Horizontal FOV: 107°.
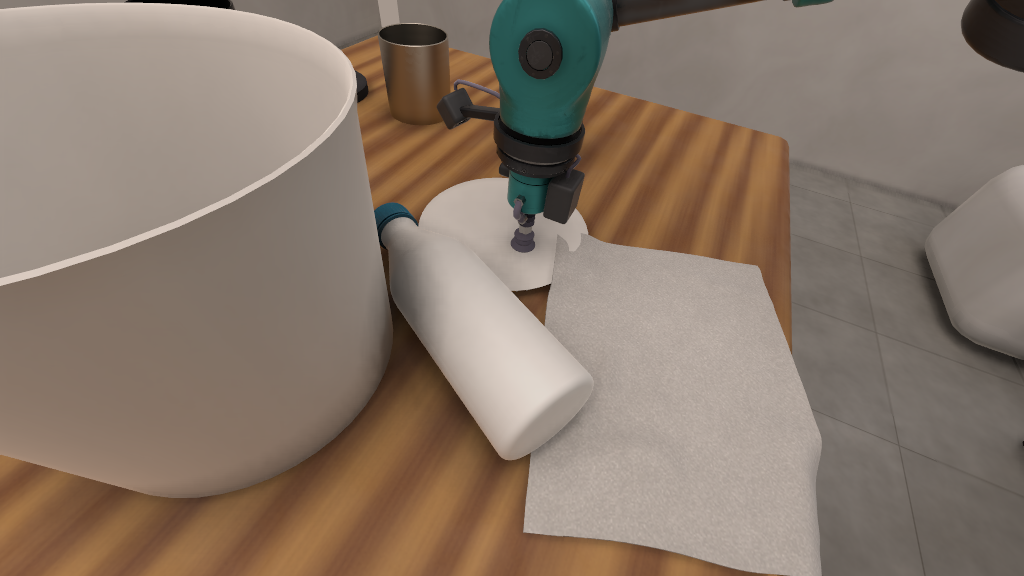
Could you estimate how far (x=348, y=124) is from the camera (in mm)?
166

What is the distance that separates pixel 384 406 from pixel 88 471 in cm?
14.5

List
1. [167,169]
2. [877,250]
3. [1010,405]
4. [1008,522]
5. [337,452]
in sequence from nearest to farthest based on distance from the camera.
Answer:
[337,452] → [167,169] → [1008,522] → [1010,405] → [877,250]

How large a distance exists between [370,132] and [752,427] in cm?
54.5

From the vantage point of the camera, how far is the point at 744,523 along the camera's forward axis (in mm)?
247

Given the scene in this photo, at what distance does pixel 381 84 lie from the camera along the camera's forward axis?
0.626m

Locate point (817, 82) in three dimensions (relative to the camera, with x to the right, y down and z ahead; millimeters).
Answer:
(1497, -1007, 1886)

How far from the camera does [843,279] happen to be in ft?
5.133

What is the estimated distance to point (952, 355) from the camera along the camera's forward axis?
4.434ft

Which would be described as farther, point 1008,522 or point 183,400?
point 1008,522

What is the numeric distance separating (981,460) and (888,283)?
0.716m

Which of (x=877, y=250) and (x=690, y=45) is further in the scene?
(x=690, y=45)

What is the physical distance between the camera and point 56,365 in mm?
117

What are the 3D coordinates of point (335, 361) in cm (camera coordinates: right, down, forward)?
(-9.9, 4.1, 21.7)

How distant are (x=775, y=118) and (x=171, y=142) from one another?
2.559 meters

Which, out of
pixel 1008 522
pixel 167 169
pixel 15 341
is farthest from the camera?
pixel 1008 522

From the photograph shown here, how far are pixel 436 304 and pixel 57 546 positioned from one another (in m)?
0.245

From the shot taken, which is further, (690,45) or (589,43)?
(690,45)

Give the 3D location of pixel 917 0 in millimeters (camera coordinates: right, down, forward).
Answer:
(1665, -1180, 1580)

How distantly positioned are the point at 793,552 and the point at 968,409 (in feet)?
5.298

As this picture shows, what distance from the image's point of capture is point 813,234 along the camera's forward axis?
5.727ft

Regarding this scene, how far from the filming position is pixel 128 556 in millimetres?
213

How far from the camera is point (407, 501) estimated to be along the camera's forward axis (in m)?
0.241
